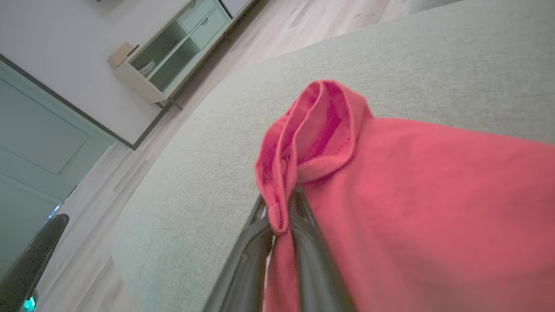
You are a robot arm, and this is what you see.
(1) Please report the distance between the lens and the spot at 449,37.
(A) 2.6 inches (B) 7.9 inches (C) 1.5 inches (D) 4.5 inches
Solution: (B)
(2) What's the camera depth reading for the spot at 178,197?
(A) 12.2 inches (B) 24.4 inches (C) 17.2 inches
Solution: (A)
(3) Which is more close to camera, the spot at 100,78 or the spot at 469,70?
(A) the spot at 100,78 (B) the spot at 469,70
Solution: (B)
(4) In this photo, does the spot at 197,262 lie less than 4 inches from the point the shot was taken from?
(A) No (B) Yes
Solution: (A)
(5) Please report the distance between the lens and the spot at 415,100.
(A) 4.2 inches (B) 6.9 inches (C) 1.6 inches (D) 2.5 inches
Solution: (B)
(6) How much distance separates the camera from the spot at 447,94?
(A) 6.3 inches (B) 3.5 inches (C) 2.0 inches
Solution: (A)
